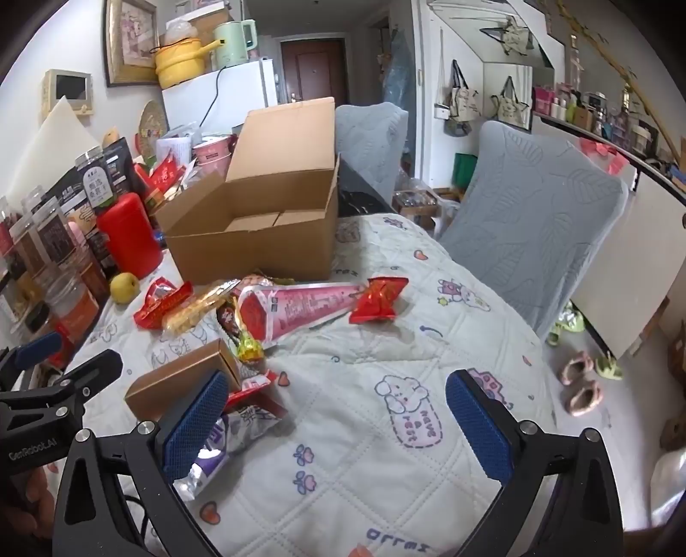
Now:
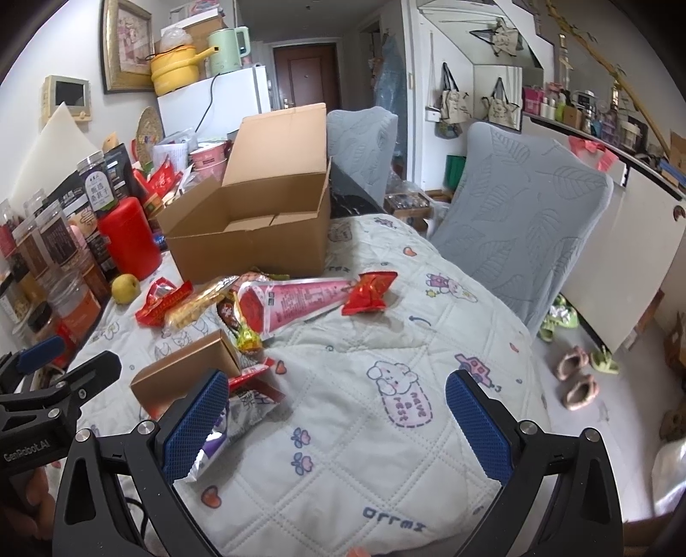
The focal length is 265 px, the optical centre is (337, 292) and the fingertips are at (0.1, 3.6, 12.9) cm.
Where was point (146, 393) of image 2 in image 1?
[141, 405]
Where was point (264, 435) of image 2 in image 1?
[265, 451]
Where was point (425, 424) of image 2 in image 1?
[434, 445]
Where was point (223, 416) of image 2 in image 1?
[222, 432]
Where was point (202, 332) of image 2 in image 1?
[200, 340]
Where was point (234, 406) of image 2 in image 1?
[233, 422]
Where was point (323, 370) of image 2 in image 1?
[328, 384]
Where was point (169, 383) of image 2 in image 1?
[166, 393]
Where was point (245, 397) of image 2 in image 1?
[245, 413]
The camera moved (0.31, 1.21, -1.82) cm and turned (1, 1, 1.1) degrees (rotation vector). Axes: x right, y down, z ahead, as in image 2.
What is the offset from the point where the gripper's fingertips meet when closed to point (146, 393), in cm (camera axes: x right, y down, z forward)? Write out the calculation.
In image 1: (141, 405)
Lens distortion: too large to triangulate
Depth ≈ 16.7 cm
Right of the camera ≈ -16.0 cm
Down from the camera ≈ 8.4 cm
From the fingertips = (right, down, depth) - fingertips = (-16.0, 8.4, 16.7) - (0.1, 3.6, 12.9) = (-16.1, 4.8, 3.8) cm
Would the fingertips close on that exact spot? no
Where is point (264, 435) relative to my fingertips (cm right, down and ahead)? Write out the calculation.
In image 1: (265, 451)
Lens distortion: too large to triangulate
Depth ≈ 20.4 cm
Right of the camera ≈ -6.5 cm
Down from the camera ≈ 12.7 cm
From the fingertips = (right, down, depth) - fingertips = (-6.5, 12.7, 20.4) - (0.1, 3.6, 12.9) = (-6.6, 9.1, 7.5) cm
Would the fingertips close on that exact spot? no
